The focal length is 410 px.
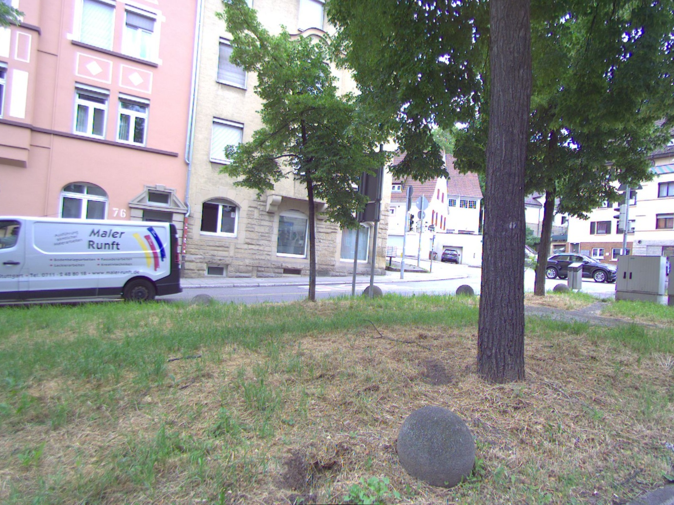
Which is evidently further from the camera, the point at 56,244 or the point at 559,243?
the point at 559,243

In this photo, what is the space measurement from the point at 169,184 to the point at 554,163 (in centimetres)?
1362

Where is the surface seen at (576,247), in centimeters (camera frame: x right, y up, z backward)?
(2964, 62, -5108)

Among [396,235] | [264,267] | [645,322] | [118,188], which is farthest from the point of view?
[396,235]

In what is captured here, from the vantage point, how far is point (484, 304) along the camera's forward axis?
3.98m

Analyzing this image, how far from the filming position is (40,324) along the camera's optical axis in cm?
566

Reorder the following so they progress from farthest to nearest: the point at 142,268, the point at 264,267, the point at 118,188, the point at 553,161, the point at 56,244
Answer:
the point at 264,267, the point at 118,188, the point at 553,161, the point at 142,268, the point at 56,244

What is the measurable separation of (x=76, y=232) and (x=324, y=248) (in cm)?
1217

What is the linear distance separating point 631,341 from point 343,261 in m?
15.4

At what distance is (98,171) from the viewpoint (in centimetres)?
1538

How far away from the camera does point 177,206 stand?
16.6 m

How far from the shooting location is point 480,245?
408cm

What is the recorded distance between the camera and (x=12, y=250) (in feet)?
27.1

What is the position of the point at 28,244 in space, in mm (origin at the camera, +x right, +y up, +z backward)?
(-6290, 162, -8536)

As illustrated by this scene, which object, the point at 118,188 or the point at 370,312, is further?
the point at 118,188

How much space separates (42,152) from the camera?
47.8 feet

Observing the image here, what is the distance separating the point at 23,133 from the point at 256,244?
891 cm

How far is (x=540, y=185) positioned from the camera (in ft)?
36.3

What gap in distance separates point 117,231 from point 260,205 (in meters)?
9.48

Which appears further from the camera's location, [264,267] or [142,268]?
[264,267]

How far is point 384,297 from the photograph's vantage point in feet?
31.6

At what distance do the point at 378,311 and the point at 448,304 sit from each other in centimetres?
213

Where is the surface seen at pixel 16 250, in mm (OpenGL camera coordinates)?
(-6358, 38, -8295)
